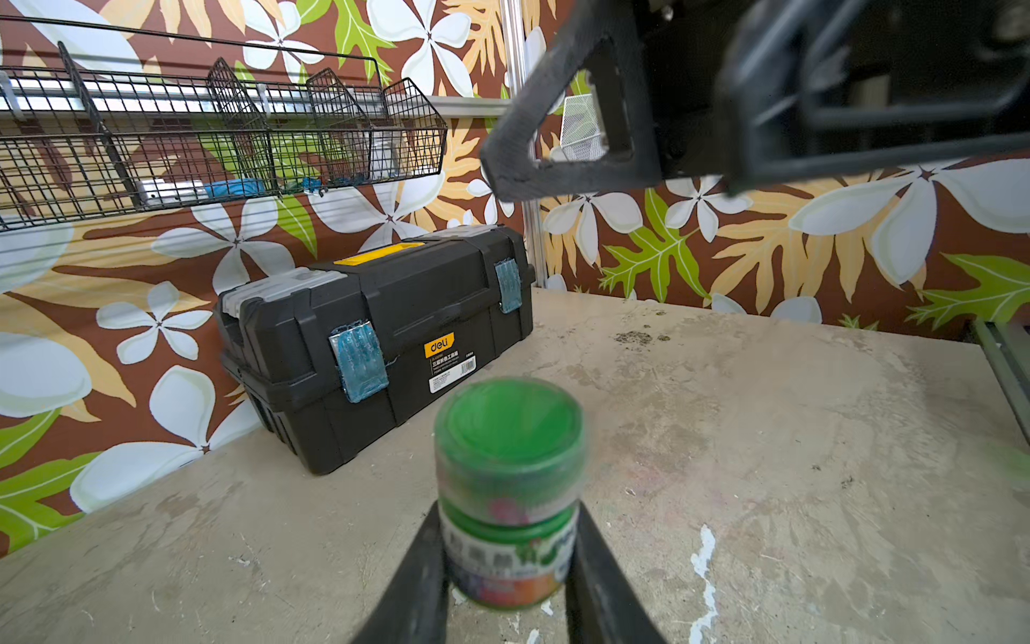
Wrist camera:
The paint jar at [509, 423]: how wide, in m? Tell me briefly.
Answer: The true width of the paint jar at [509, 423] is 0.027 m.
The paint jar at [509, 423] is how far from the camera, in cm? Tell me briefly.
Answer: The paint jar at [509, 423] is at a depth of 7.4 cm.
